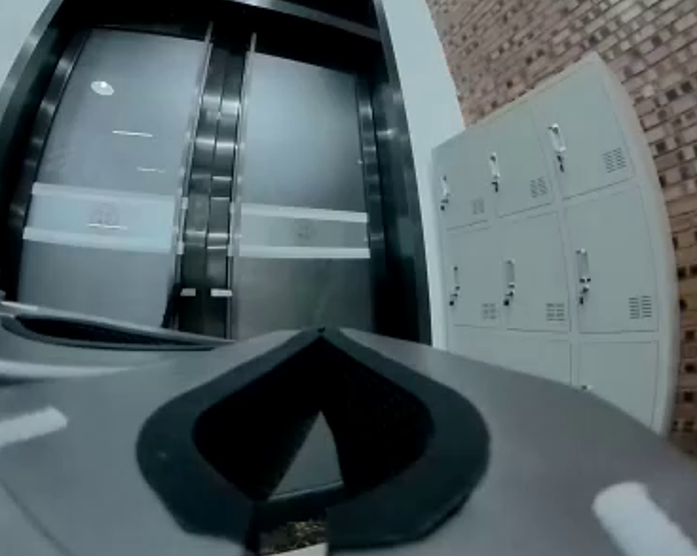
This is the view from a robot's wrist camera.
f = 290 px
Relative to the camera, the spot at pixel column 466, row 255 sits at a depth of 51.1 inches.
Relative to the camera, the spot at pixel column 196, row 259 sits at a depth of 44.1 inches.
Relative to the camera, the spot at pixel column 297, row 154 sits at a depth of 52.7 inches.
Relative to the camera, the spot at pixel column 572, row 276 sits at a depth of 34.5 inches.
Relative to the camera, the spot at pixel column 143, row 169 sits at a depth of 39.6 inches.
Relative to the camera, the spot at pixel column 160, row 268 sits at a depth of 41.7 inches.
